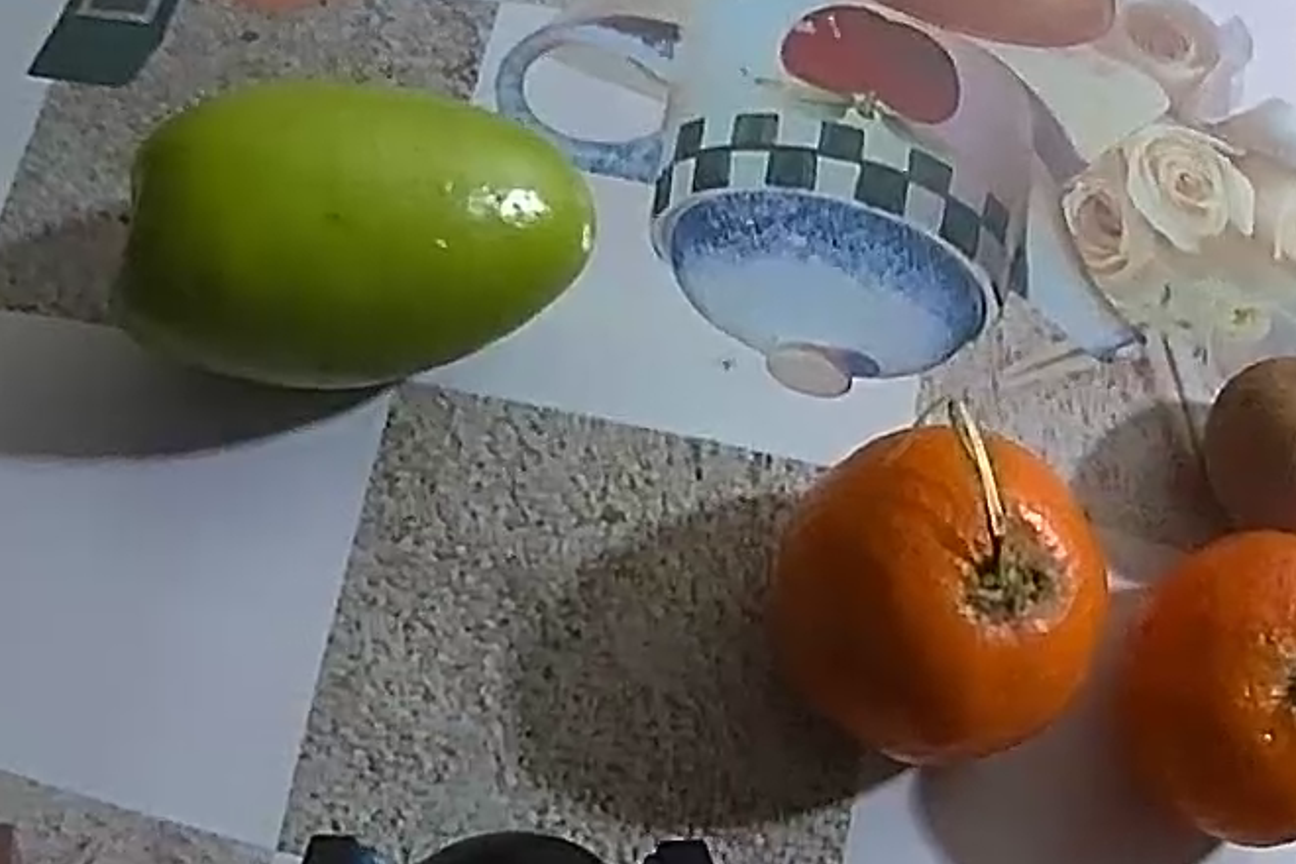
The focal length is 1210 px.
How long is the green fruit at pixel x=313, y=230? -> 5.1cm
Is the green fruit at pixel x=313, y=230 small enough across to fit a 7cm opening? -> yes
Work out how far the green fruit at pixel x=313, y=230 is from the camera's viewpoint. -> 12.4cm
